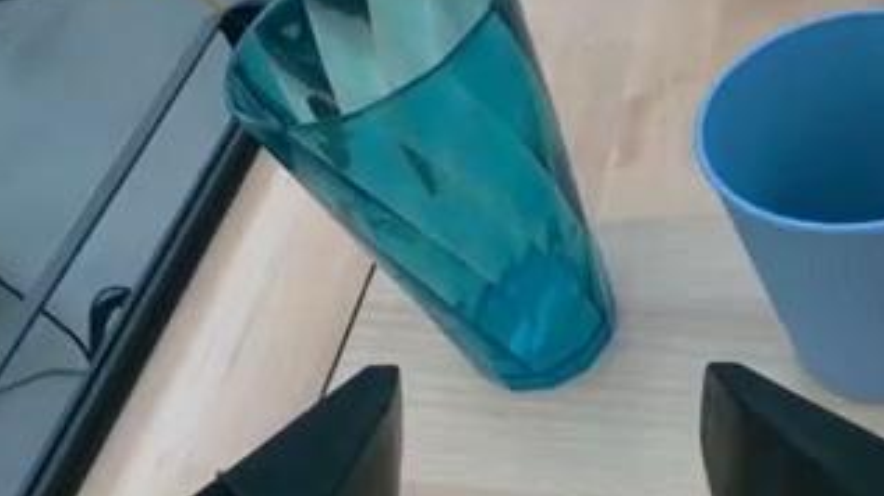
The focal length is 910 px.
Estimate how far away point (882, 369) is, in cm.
26.9
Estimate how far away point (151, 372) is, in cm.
50.8
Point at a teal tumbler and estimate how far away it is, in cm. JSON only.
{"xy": [425, 171], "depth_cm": 25.0}
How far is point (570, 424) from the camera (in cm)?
33.0
